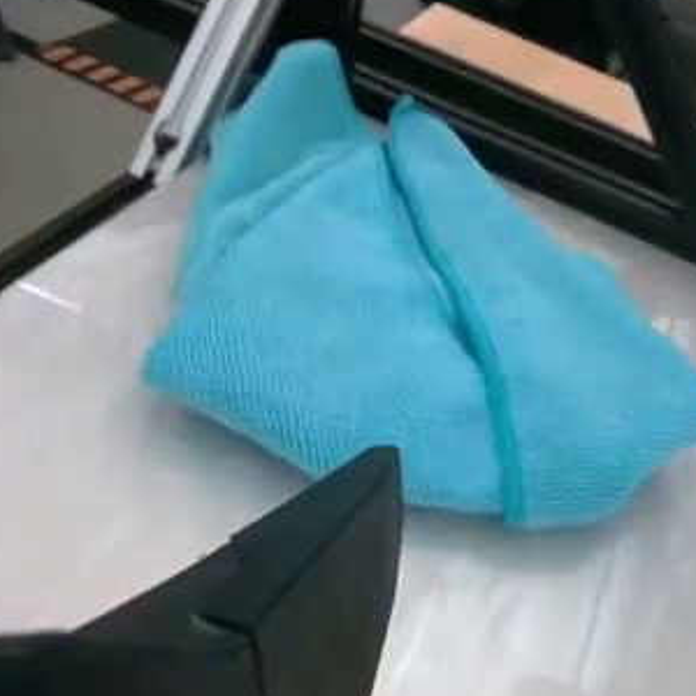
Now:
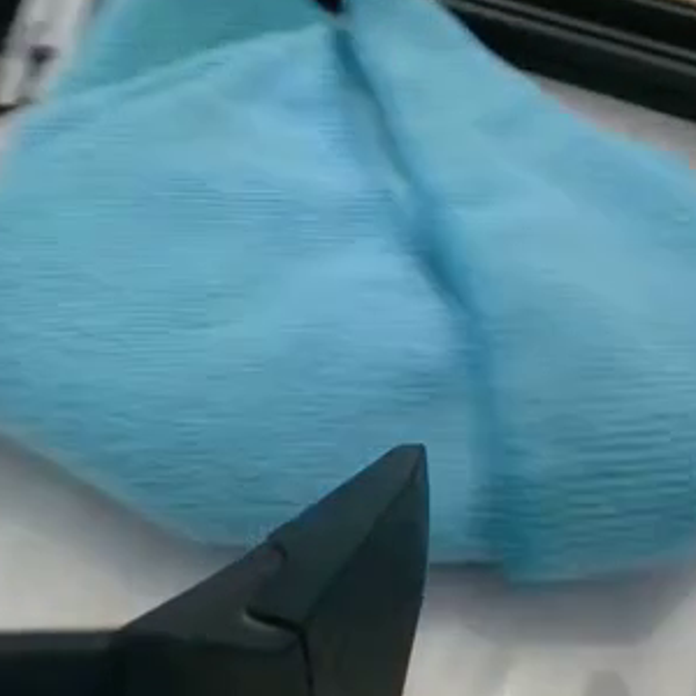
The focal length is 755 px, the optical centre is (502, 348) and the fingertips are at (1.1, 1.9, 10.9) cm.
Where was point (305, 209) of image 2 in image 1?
[387, 293]
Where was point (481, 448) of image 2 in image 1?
[495, 451]
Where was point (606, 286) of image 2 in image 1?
[566, 363]
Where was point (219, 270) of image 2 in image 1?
[346, 336]
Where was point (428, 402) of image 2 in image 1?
[465, 421]
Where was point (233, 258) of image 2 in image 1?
[352, 328]
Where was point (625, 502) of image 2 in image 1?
[573, 486]
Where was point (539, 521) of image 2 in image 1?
[528, 493]
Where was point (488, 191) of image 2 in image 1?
[495, 290]
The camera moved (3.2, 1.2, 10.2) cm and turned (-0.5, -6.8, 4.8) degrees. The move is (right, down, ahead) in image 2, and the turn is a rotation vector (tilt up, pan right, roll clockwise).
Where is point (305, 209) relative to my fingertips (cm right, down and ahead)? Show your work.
Same point in image 1: (387, 293)
Lens distortion: small
Corrected for the turn = (387, 293) rotated by (0.5, 6.8, -4.8) degrees = (473, 293)
Shift in x = 473 - 305 = 168 px
Pixels from centre = 473 - 502 = -29 px
Depth = (focal length * move right - pixels from centre * move ahead) / shift = (755 * 3.2 - (-29) * 10.2) / 168 = (2416 - (-295.8)) / 168 = 2711.8 / 168 = 16.1 cm
Right of the camera = (x - centre x) * depth / focal length = (305 - 502) * 16.1 / 755 = -4.2 cm
Down from the camera = (y - centre y) * depth / focal length = (209 - 348) * 16.1 / 755 = -3.0 cm
From the fingertips = (right, down, depth) - fingertips = (-4.2, -3.0, 16.1) - (1.1, 1.9, 10.9) = (-5.3, -4.9, 5.2) cm
Would closing now pinch that exact spot? no
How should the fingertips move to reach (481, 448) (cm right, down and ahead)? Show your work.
Same point in image 1: (495, 451)
Lens distortion: small
Corrected for the turn = (495, 451) rotated by (0.5, 6.8, -4.8) degrees = (593, 441)
Shift in x = 593 - 481 = 112 px
Pixels from centre = 593 - 502 = 91 px
Depth = (focal length * move right - pixels from centre * move ahead) / shift = (755 * 3.2 - 91 * 10.2) / 112 = (2416 - 928.2) / 112 = 1487.8 / 112 = 13.3 cm
Right of the camera = (x - centre x) * depth / focal length = (481 - 502) * 13.3 / 755 = -0.4 cm
Down from the camera = (y - centre y) * depth / focal length = (448 - 348) * 13.3 / 755 = 1.8 cm
From the fingertips = (right, down, depth) - fingertips = (-0.4, 1.8, 13.3) - (1.1, 1.9, 10.9) = (-1.5, -0.1, 2.4) cm
Would closing now pinch that exact spot? no
